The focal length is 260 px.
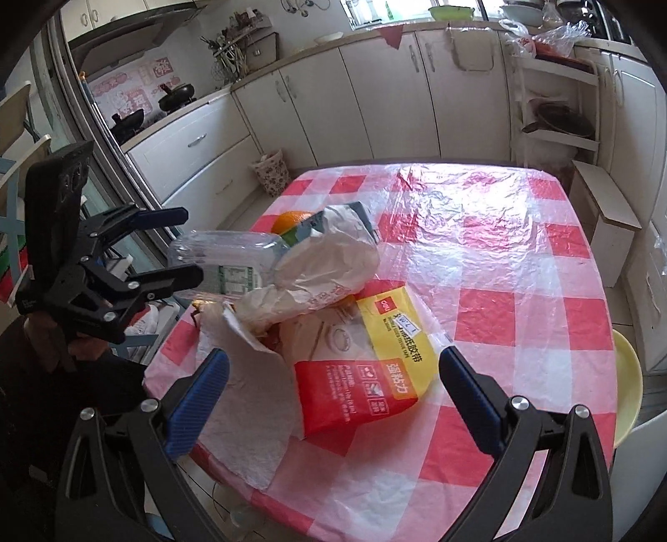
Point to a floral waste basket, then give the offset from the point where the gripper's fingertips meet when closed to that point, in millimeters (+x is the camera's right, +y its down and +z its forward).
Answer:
(271, 171), offset (-364, -670, 1254)

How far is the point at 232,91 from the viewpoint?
3.830 feet

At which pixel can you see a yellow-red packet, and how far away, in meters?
(375, 354), 0.173 meters

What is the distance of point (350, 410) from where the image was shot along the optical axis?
14.4 cm

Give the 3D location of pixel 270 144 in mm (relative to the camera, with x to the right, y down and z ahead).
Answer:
(-399, -853, 1426)

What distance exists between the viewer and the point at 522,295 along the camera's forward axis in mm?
189

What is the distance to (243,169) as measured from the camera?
1.404 m

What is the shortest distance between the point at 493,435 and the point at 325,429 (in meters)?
0.106

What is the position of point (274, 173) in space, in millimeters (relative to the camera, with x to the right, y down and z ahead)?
(-351, -623, 1399)

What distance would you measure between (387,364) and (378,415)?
0.121 feet

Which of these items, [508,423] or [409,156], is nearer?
[508,423]

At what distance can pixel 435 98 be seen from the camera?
86.8 cm

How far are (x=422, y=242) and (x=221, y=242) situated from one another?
0.207 metres

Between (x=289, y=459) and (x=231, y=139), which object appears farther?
(x=231, y=139)

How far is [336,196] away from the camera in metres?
0.398

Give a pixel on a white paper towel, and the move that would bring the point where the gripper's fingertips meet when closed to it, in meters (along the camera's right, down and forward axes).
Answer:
(250, 400), offset (-0.074, 0.070, 0.070)

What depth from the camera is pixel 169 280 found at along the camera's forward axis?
0.170 m

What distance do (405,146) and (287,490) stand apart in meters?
1.362

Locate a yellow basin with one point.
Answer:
(625, 387)

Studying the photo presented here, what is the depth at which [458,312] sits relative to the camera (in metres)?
0.205

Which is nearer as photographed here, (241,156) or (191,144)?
(191,144)

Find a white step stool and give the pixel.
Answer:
(605,220)
